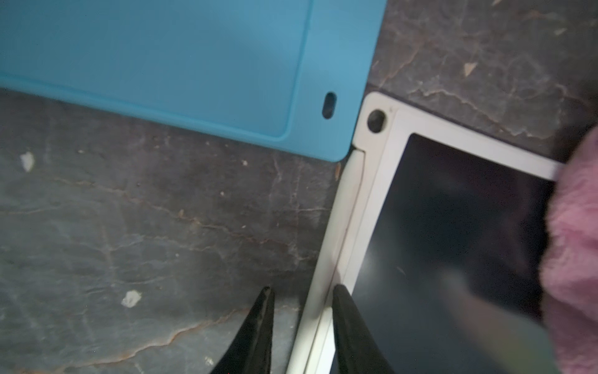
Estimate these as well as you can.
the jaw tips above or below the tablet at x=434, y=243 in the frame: below
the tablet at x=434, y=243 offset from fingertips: 64 millimeters right, then 19 millimeters up, then 14 millimeters forward
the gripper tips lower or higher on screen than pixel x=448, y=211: lower
